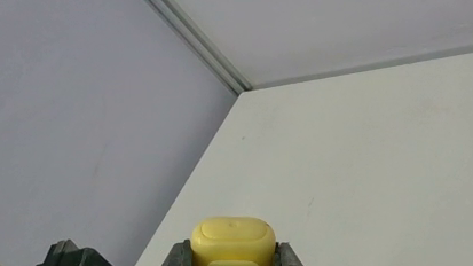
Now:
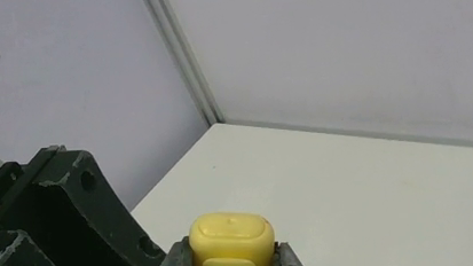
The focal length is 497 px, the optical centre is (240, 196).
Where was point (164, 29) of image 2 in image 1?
[164, 14]
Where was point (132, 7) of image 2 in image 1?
[127, 2]
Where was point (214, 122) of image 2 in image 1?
[241, 91]
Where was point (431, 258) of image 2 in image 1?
[459, 185]
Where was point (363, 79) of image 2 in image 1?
[365, 6]
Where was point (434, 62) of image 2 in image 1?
out of view
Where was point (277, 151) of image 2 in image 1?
[300, 106]
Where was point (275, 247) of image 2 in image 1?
on the gripper
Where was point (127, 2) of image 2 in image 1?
out of view
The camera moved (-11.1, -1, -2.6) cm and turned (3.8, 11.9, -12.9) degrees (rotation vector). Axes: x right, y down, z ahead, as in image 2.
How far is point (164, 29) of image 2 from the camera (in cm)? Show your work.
Same point in image 1: (164, 14)
Lens distortion: small
Corrected for the turn = (164, 14) rotated by (-3.8, -11.9, 12.9) degrees = (98, 19)
Disparity in x = 98 - 164 = -66 px
Pixels from centre = 98 - 240 = -142 px
Depth = (focal length · move right - pixels from centre · move ahead) / disparity = (497 · (-11.1) - (-142) · (-2.6)) / (-66) = (-5516.7 - 369.2) / (-66) = -5885.9 / (-66) = 89.2 cm
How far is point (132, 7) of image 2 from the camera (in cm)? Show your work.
Same point in image 1: (127, 2)
Lens distortion: small
Corrected for the turn = (127, 2) rotated by (-3.8, -11.9, 12.9) degrees = (63, -4)
Disparity in x = 63 - 132 = -69 px
Pixels from centre = 63 - 240 = -177 px
Depth = (focal length · move right - pixels from centre · move ahead) / disparity = (497 · (-11.1) - (-177) · (-2.6)) / (-69) = (-5516.7 - 460.2) / (-69) = -5976.9 / (-69) = 86.6 cm
